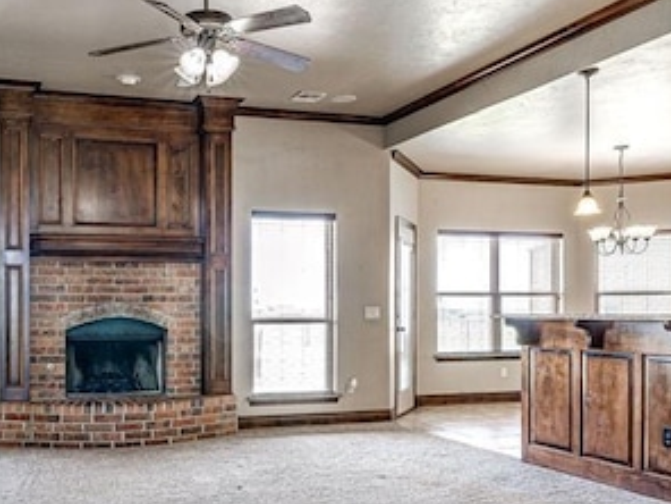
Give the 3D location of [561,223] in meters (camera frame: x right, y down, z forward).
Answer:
(2.77, -0.30, 10.45)

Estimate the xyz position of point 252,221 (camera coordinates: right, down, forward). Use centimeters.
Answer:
(-82, -28, 748)

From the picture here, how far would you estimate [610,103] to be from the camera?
6950 mm

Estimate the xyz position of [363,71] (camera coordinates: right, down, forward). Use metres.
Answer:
(0.19, -1.43, 6.63)

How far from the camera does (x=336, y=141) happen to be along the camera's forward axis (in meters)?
7.94

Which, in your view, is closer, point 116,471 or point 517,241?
point 116,471

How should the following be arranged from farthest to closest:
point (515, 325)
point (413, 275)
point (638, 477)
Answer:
point (413, 275) > point (515, 325) > point (638, 477)

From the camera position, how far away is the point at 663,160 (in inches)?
380

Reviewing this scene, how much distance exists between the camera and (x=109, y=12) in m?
5.08

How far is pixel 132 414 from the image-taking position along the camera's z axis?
6190mm

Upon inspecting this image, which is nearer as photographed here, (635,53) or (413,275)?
(635,53)

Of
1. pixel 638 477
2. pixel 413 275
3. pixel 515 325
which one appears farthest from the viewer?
pixel 413 275

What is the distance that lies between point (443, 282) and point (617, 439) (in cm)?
477

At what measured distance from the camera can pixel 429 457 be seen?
5.94 m

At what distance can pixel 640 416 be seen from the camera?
16.4 ft

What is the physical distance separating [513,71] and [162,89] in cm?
287

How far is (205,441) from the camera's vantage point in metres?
6.45

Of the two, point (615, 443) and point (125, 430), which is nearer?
point (615, 443)

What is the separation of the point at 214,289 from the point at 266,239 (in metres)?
0.82

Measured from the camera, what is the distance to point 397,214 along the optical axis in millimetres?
8472

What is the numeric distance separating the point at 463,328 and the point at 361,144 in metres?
3.02

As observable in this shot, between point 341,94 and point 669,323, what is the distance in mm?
3532

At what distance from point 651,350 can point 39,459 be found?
4.22 m
